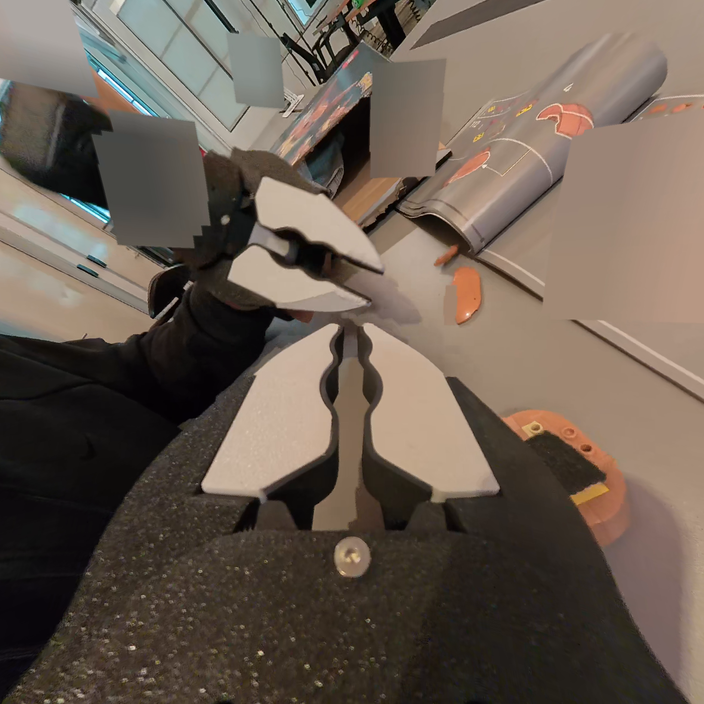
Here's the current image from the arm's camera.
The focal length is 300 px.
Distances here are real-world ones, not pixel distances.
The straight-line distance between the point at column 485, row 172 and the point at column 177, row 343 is 34 centimetres.
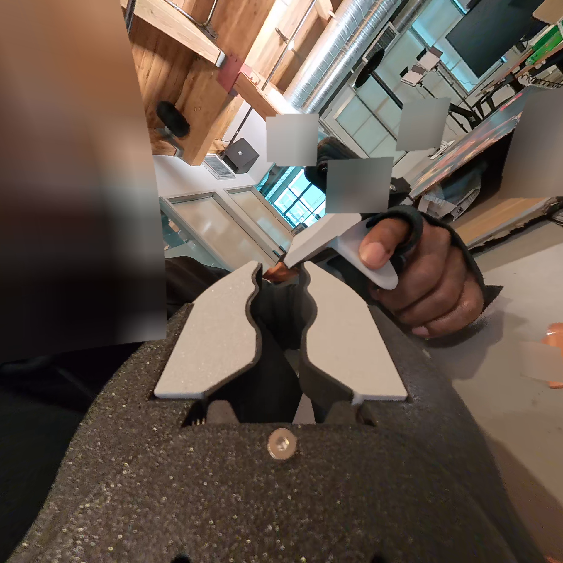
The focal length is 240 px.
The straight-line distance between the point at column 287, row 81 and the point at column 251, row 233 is 327 centimetres.
